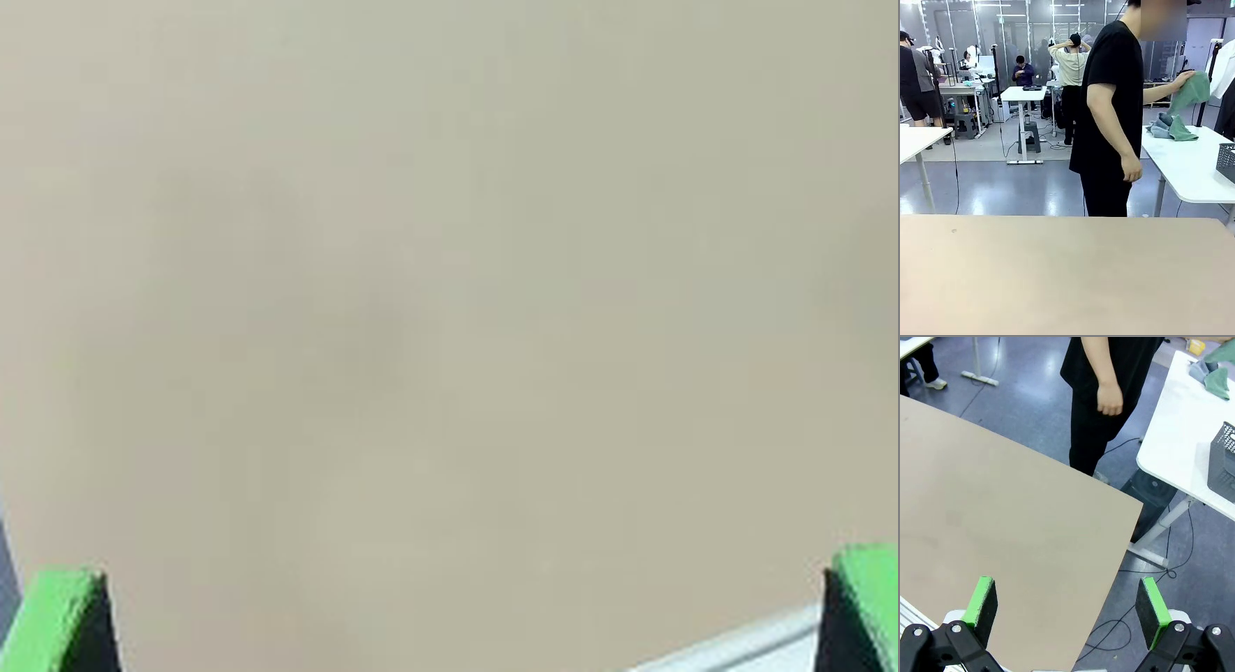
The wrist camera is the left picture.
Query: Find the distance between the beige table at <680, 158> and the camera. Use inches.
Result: 28.3 inches.
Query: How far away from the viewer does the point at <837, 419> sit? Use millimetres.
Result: 678 millimetres.
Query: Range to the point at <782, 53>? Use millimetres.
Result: 740 millimetres.
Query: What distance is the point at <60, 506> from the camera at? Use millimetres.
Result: 650 millimetres.
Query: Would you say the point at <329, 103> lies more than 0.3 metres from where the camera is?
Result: Yes.
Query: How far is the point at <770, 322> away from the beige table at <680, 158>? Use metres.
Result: 0.109 metres.
